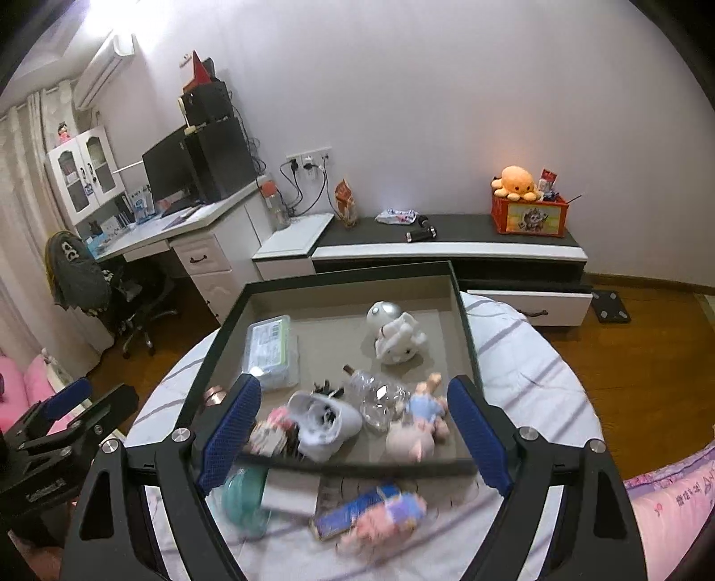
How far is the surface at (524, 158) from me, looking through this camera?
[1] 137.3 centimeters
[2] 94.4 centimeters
[2]
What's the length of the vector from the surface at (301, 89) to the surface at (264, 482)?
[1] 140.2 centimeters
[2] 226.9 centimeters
[1]
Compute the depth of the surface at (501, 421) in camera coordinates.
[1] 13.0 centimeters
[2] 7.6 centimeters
[2]
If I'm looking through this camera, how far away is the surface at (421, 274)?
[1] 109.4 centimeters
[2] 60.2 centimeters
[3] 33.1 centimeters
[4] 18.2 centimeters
[3]
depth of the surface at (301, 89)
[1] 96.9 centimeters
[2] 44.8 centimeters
[1]
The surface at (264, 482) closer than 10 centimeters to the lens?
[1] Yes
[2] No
[2]
